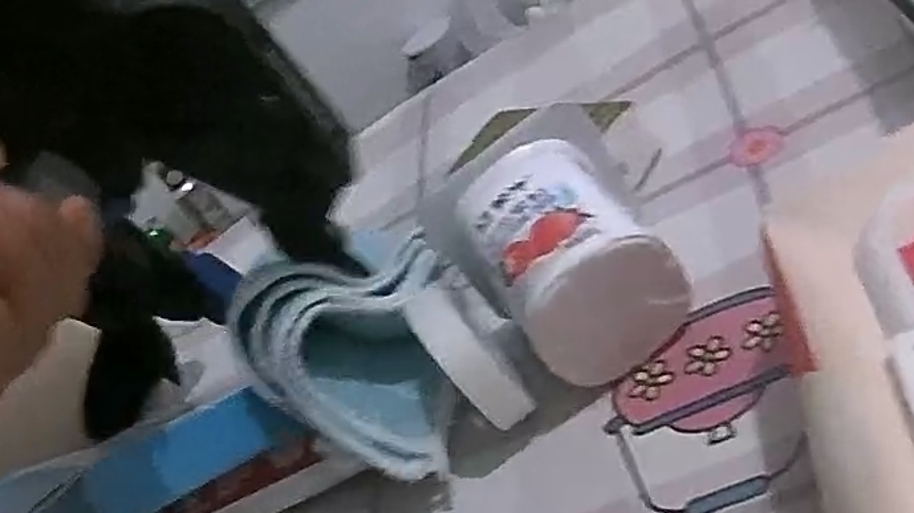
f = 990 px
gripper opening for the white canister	1.7 in
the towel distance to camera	11.5 in
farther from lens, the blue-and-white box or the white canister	the blue-and-white box
